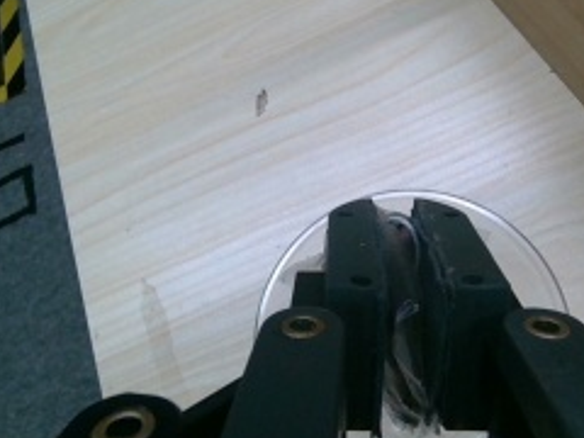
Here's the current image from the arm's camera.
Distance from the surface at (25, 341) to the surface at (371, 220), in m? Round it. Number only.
1.04

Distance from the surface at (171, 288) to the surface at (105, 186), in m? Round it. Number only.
0.07

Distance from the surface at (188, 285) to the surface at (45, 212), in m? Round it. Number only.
0.97

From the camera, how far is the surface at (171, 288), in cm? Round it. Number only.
24

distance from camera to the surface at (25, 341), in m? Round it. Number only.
1.00

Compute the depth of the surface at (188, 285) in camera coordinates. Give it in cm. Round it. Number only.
24

